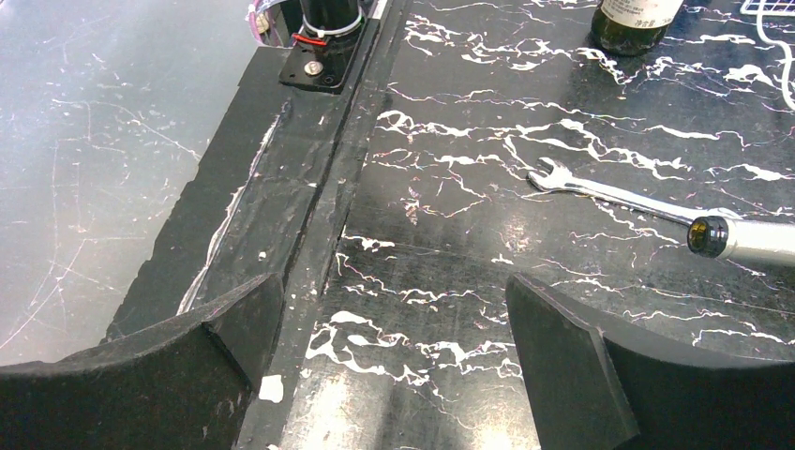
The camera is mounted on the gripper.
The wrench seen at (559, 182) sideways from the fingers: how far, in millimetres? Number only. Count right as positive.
+143
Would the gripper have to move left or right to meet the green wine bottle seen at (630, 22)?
right
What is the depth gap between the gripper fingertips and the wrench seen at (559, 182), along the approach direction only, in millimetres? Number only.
173
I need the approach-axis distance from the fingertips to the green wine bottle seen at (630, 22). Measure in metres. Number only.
0.318
